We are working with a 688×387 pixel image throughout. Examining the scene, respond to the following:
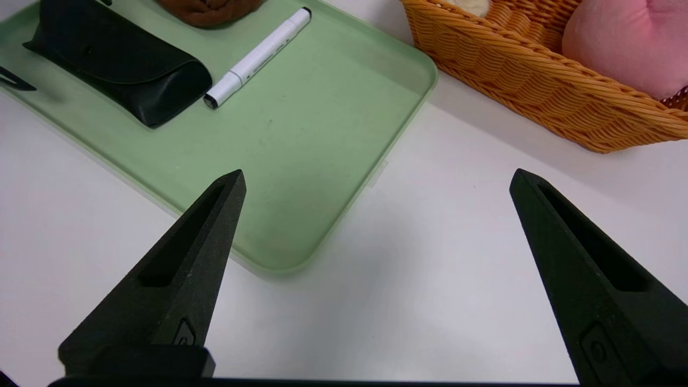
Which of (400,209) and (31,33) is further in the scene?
(31,33)

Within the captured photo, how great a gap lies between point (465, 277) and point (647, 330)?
0.219m

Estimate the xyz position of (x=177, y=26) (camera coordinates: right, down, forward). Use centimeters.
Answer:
(-17.6, -17.7, 35.9)

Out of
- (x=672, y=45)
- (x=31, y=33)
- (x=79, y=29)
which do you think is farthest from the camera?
(x=31, y=33)

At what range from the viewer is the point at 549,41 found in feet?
1.256

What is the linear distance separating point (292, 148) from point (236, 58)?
119mm

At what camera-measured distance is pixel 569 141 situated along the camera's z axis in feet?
1.122

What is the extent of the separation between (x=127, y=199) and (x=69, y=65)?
0.451 ft

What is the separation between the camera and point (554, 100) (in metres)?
0.304

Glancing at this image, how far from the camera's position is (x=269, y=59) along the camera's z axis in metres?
0.346

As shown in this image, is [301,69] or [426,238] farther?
[301,69]

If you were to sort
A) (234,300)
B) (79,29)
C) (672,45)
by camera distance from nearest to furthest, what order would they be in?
(234,300) < (672,45) < (79,29)

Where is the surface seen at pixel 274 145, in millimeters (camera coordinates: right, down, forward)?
(-64, -45, 310)

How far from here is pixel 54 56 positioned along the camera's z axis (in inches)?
12.11

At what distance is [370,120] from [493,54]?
4.66 inches

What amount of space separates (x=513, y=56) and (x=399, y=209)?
152mm

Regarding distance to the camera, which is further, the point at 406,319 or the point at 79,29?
the point at 79,29

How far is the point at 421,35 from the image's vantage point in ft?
1.095

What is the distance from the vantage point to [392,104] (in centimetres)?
34.0

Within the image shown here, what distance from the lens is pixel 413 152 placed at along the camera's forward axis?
321 millimetres

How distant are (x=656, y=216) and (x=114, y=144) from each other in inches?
19.09

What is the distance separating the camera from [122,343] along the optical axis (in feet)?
0.196

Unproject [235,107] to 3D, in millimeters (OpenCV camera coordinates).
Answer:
(-103, -83, 323)
